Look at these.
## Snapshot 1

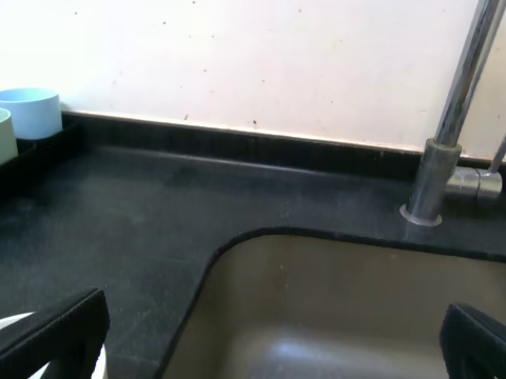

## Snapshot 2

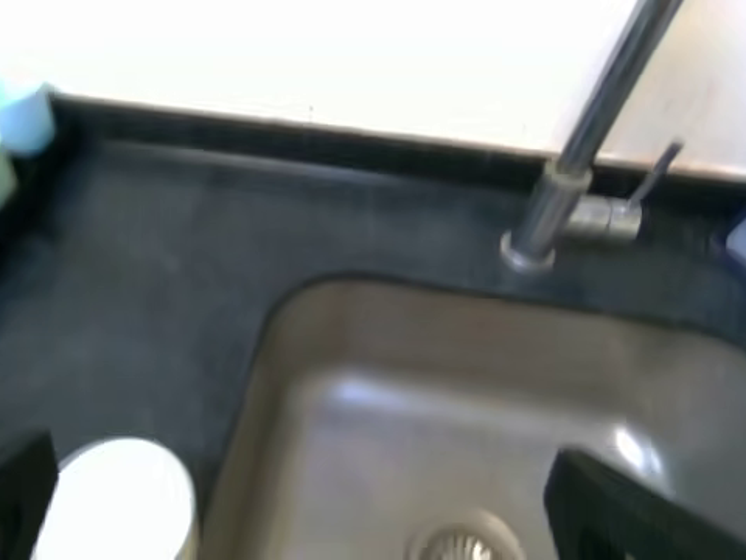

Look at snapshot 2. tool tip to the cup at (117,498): 7.2 inches
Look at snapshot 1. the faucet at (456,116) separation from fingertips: 13.2 inches
